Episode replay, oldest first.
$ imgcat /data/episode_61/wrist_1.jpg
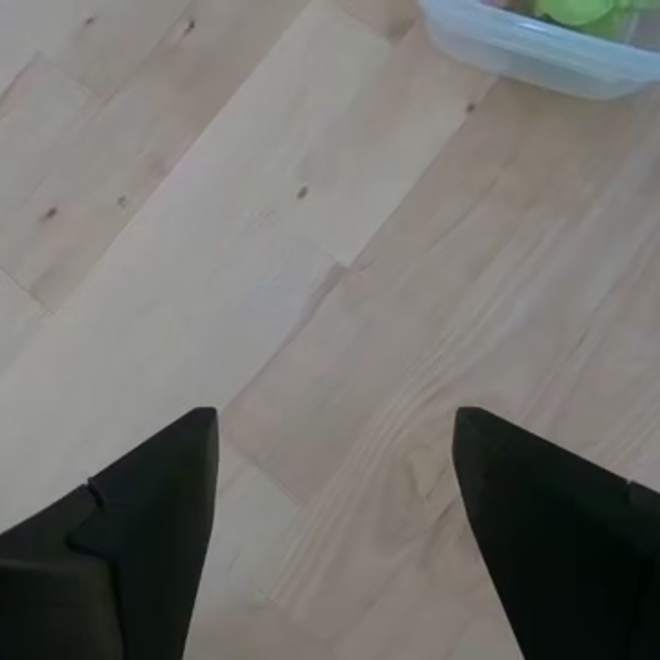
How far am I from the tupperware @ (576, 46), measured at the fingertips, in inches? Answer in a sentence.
Distance is 7.5 in.
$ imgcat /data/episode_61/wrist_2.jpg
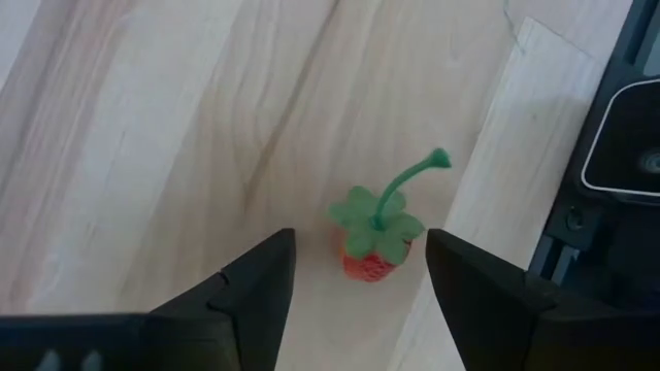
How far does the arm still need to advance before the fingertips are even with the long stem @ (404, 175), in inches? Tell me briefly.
0.6 in or so.
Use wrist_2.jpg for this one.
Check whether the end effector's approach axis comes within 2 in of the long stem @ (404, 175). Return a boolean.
true
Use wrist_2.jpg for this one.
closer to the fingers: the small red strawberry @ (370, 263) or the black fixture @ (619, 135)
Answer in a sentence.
The small red strawberry sits closer.
